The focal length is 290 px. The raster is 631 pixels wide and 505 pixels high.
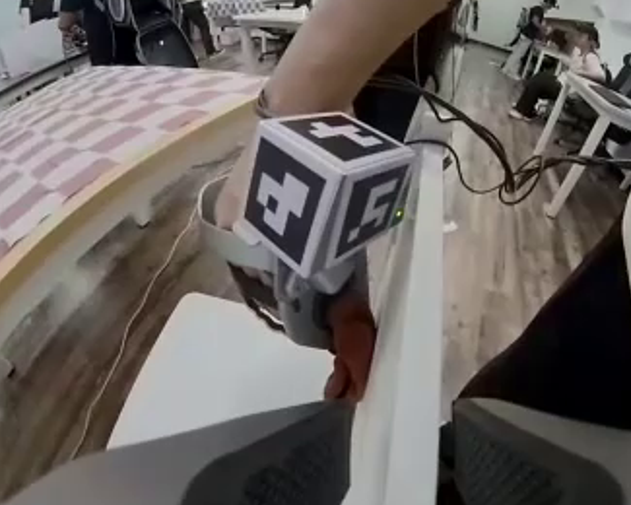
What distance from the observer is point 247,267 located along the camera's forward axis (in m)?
0.209

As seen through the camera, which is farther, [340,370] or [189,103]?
[189,103]

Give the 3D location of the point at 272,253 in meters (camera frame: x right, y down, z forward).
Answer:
(-0.025, 0.001, 0.175)

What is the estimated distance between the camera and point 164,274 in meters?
1.202

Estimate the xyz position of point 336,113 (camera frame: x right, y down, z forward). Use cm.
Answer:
(1.1, -8.9, 17.8)

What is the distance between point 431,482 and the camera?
0.068 metres

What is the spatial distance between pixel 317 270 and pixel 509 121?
10.705 feet

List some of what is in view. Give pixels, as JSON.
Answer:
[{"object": "table", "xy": [6, 206]}]

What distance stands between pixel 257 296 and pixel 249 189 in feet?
0.307

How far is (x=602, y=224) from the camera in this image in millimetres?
1359

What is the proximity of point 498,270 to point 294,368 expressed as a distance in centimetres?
110.1

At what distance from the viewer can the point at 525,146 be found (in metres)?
2.044

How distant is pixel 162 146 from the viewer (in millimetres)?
408

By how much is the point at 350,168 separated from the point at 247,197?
0.069 m

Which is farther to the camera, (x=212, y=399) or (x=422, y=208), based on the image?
(x=212, y=399)

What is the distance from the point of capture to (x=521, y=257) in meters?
1.208

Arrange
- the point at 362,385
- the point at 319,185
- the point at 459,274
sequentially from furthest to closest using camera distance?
1. the point at 459,274
2. the point at 362,385
3. the point at 319,185

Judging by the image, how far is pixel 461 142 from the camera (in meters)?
1.987
